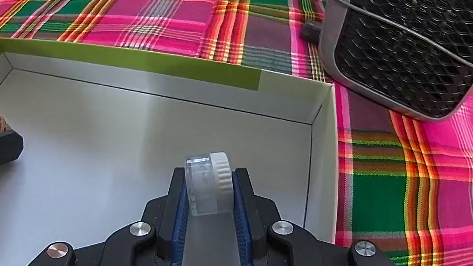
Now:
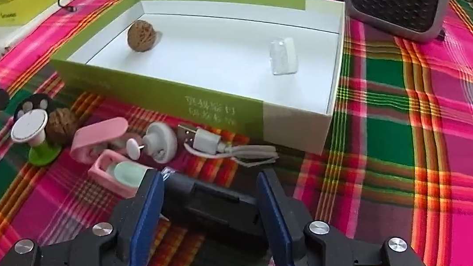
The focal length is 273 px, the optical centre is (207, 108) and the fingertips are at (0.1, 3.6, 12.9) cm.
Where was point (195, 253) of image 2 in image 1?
out of view
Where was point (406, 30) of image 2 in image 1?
[413, 112]
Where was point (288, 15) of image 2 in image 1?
[228, 95]
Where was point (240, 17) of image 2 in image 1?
[149, 90]
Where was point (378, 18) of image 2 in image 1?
[374, 91]
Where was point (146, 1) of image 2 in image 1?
[12, 54]
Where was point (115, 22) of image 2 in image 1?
out of view
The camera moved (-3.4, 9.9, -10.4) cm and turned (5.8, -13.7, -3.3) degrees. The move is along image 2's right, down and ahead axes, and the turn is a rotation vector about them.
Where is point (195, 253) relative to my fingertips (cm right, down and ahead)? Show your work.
In image 1: out of view, so can't triangulate
Estimated depth ≈ 12.5 cm
Right of the camera ≈ -0.6 cm
Down from the camera ≈ 7.4 cm
From the fingertips = (right, down, depth) - fingertips = (-0.6, 7.4, 12.5) - (0.1, 3.6, 12.9) = (-0.7, 3.8, -0.4) cm
Between the fingers? no
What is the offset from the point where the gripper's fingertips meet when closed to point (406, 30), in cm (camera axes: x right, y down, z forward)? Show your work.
In image 1: (413, 112)
Lens distortion: too large to triangulate
Estimated depth ≈ 20.8 cm
Right of the camera ≈ 19.6 cm
Down from the camera ≈ -7.7 cm
From the fingertips = (right, down, depth) - fingertips = (19.6, -7.7, 20.8) - (0.1, 3.6, 12.9) = (19.5, -11.3, 7.9) cm
Between the fingers? no
